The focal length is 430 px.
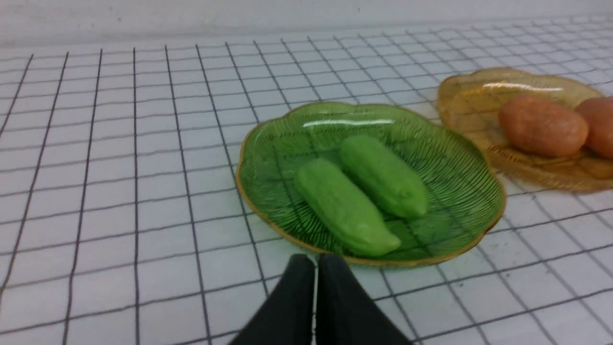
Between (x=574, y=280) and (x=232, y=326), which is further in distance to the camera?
(x=574, y=280)

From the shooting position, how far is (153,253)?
363mm

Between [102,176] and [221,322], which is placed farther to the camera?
[102,176]

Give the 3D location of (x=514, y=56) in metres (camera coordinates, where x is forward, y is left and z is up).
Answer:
(0.746, -0.354, 0.208)

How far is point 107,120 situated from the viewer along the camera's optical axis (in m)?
0.515

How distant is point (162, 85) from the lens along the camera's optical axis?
0.587 metres

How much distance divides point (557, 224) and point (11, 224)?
503mm

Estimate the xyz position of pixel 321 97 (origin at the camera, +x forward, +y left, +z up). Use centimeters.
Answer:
(59.3, -1.8, 11.1)

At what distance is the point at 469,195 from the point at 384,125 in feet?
0.426

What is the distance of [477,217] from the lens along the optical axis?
39.2 centimetres

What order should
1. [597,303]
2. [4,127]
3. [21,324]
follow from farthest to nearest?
[4,127]
[597,303]
[21,324]

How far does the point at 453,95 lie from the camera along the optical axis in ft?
1.836

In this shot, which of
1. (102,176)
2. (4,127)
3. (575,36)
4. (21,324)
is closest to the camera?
(21,324)

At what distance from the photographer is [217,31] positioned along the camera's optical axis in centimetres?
74.2

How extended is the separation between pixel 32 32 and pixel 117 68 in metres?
0.170

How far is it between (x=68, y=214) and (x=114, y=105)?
19.4 centimetres

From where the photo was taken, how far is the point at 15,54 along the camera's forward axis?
63.1cm

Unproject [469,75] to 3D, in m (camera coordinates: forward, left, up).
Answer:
(0.583, -0.216, 0.137)

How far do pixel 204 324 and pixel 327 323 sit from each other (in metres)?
0.248

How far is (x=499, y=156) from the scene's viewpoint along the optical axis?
0.482 meters

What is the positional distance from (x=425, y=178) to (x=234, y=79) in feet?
1.017

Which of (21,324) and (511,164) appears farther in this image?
(511,164)

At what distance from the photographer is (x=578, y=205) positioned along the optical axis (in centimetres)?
44.6
